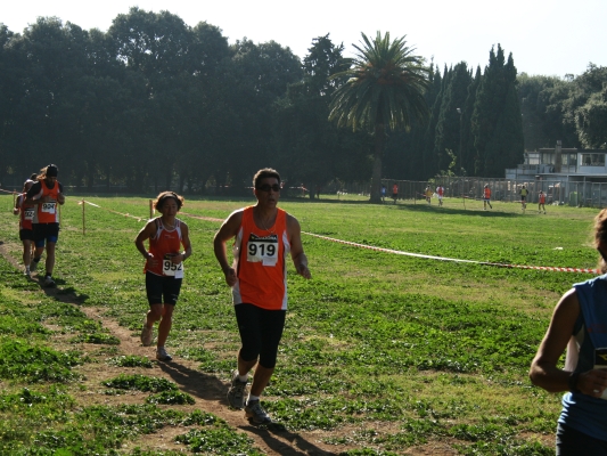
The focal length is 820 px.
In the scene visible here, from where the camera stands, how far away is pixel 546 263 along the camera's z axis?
18988 millimetres

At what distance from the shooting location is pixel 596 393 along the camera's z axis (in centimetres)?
327

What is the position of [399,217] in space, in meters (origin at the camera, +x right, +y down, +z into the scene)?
(5.00, -0.57, 42.65)

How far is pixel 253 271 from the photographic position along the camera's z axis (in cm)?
646

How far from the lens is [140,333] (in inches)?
408

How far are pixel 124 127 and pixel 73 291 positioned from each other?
222ft

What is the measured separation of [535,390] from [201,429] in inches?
128

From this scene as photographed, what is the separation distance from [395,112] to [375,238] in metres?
38.6

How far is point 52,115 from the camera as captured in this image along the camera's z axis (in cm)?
7974

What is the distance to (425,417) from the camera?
6.67 metres

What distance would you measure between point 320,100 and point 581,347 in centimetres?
7407

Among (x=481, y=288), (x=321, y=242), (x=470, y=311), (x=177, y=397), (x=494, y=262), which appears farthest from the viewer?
(x=321, y=242)

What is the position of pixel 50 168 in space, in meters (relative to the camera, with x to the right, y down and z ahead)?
(-4.43, -1.05, 14.33)

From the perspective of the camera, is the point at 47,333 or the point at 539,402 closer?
the point at 539,402

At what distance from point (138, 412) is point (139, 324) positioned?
173 inches

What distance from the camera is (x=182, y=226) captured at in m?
9.36

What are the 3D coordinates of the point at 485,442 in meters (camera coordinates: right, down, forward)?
(1.34, 1.58, 5.99)

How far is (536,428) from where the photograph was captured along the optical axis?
6.36 metres

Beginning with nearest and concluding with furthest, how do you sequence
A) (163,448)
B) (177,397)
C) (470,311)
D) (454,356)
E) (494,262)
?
(163,448)
(177,397)
(454,356)
(470,311)
(494,262)

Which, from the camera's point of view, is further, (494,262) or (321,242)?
(321,242)

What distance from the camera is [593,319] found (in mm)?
3472

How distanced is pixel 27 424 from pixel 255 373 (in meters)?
1.76

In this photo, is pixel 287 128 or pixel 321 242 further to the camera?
pixel 287 128
